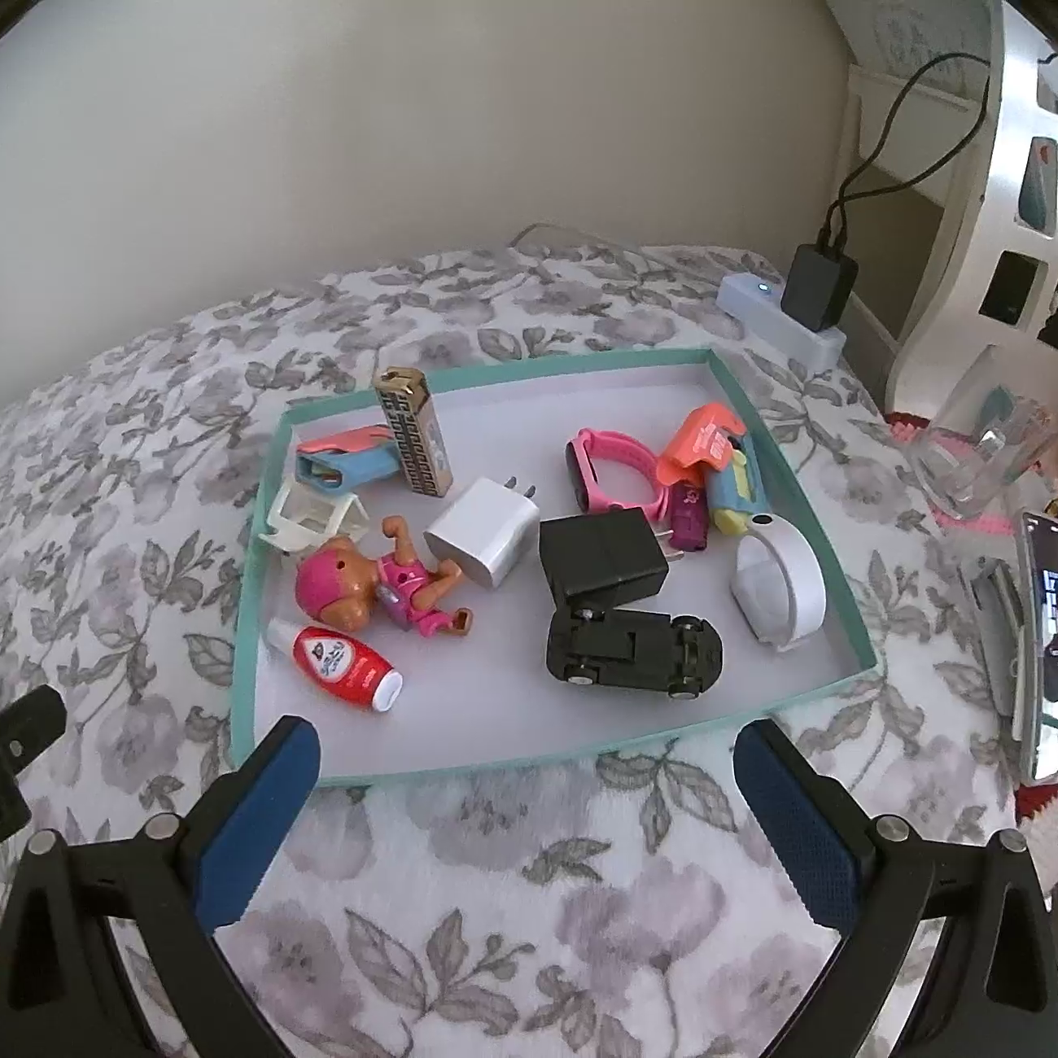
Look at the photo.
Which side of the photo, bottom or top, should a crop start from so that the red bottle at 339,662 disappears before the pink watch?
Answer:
Bottom
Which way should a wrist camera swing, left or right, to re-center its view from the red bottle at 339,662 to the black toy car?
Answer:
Right
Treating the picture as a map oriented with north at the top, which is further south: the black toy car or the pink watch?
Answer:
The black toy car
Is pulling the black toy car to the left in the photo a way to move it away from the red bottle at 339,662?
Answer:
No
